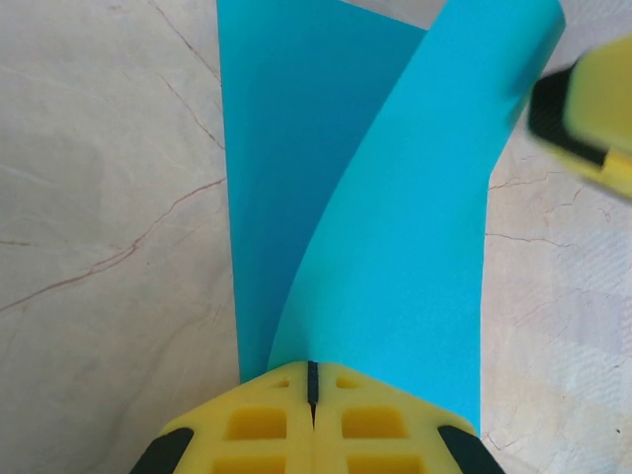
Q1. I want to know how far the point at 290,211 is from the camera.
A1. around 8.9 cm

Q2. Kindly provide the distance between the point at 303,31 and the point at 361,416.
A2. around 8.1 cm

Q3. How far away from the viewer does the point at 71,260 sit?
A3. around 6.4 cm

